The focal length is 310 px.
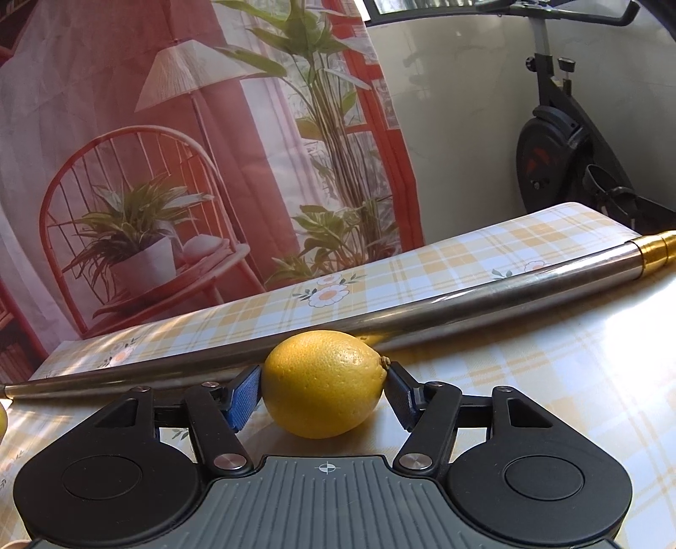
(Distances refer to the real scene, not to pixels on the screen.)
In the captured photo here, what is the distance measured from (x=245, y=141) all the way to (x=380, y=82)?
400 mm

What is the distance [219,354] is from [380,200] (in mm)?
676

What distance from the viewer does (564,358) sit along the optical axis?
13.8 cm

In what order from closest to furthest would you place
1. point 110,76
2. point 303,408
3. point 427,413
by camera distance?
1. point 427,413
2. point 303,408
3. point 110,76

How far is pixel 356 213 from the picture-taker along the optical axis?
765mm

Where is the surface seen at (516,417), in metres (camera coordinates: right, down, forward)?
(0.054, 0.034, 0.072)

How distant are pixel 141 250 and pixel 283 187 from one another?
0.330m

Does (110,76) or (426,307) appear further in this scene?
(110,76)

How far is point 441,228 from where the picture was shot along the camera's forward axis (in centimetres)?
118.3

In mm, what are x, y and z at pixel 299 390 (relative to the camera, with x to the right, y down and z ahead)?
(-10, 38, 124)

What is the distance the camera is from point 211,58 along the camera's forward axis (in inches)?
18.89

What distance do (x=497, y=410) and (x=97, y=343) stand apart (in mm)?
513

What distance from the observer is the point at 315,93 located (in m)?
0.617

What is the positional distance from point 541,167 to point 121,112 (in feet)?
3.806

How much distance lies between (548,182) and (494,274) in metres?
0.865

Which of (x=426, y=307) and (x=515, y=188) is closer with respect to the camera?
(x=426, y=307)

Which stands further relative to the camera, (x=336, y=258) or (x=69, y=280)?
(x=336, y=258)

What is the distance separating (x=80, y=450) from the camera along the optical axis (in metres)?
0.048

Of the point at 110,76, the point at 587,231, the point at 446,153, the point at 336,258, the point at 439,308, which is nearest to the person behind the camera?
the point at 439,308

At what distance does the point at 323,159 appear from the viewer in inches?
26.87

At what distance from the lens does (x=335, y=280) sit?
319 millimetres

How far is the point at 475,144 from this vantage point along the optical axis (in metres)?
1.023

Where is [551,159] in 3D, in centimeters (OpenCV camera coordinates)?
(70.0, -41.7, 71.7)
